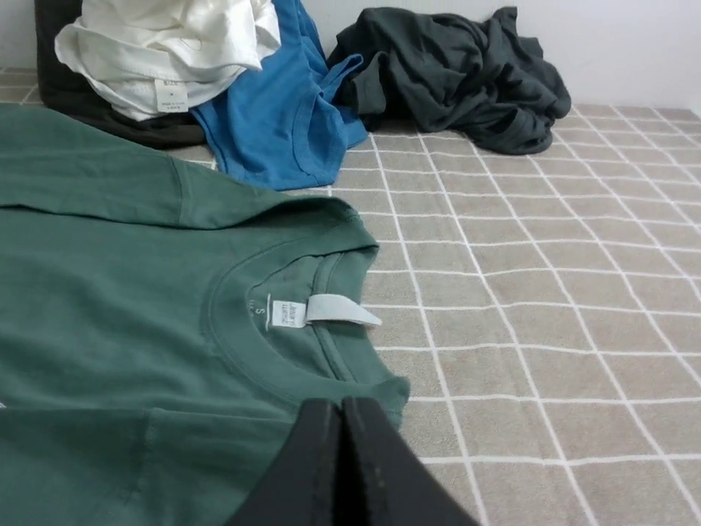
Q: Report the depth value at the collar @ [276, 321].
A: About 38.8 cm.
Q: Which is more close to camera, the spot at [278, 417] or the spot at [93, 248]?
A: The spot at [278, 417] is nearer.
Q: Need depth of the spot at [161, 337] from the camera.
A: About 35.6 cm from the camera.
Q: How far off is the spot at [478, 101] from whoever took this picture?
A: 65.1 cm.
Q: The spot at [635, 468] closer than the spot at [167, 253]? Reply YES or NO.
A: YES.
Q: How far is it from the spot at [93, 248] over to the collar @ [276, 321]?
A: About 13.3 cm.
